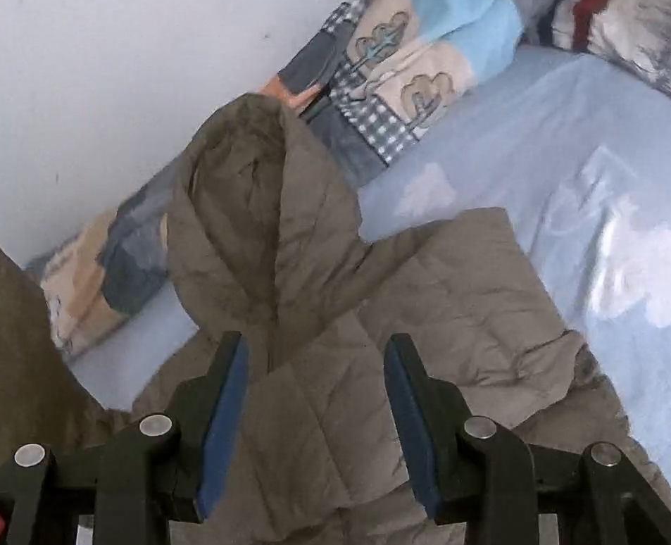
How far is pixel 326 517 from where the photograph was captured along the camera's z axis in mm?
280

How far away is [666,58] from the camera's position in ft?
1.238

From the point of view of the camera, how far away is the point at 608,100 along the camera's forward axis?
439mm

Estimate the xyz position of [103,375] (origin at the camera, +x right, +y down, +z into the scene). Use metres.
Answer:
(-0.414, 0.196, 0.692)

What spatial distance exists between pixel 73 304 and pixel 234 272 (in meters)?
0.449

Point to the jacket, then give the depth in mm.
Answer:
[357,449], 288 mm

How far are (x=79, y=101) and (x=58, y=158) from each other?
18.8 centimetres

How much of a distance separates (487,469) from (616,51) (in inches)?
24.50

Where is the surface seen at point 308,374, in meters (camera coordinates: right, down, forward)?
(-0.022, 0.088, 0.367)

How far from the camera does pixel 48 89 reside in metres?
0.898

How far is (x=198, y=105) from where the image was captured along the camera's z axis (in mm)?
1009

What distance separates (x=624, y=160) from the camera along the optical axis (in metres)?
0.371

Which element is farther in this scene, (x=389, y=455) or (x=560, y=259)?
(x=560, y=259)

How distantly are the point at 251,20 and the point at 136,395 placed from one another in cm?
85.6

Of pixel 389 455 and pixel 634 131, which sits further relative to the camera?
pixel 634 131

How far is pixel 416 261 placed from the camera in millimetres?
376

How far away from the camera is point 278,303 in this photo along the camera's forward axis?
49.3 cm

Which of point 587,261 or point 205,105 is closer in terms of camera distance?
point 587,261
